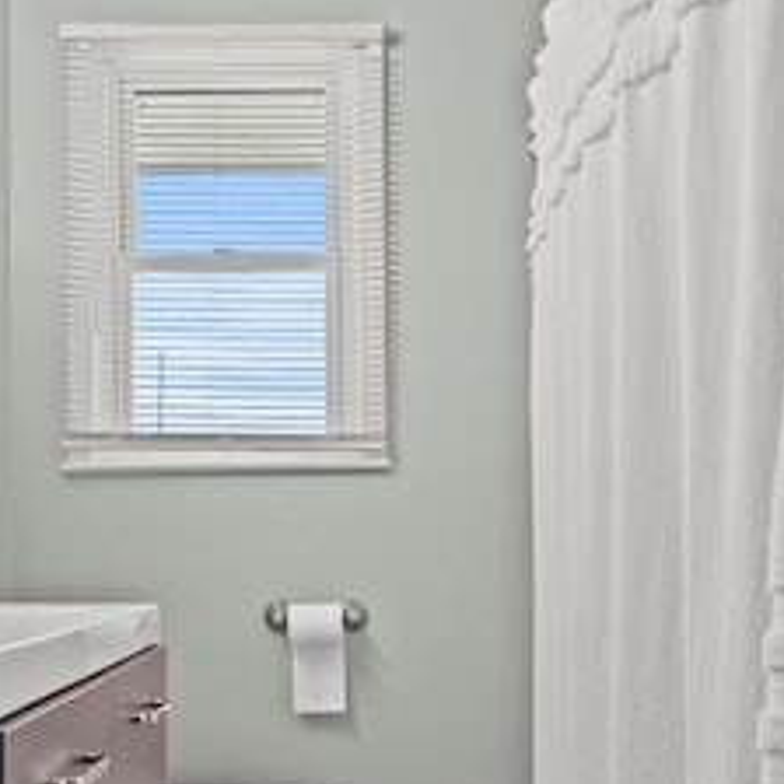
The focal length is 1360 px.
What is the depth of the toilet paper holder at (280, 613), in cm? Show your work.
Endpoints: (262, 616), (370, 615)
Physical span: about 23.8 cm
Apparent span = sqrt((370 - 262)^2 + (616 - 615)^2) = 108 px
Depth = focal length * physical span / apparent span = 1360 * 23.8 / 108 = 299.7 cm
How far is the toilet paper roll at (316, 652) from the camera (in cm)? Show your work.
Endpoints: (315, 602), (320, 716)
Physical span: about 24.5 cm
Apparent span = sqrt((320 - 315)^2 + (716 - 602)^2) = 114 px
Depth = focal length * physical span / apparent span = 1360 * 24.5 / 114 = 292.3 cm
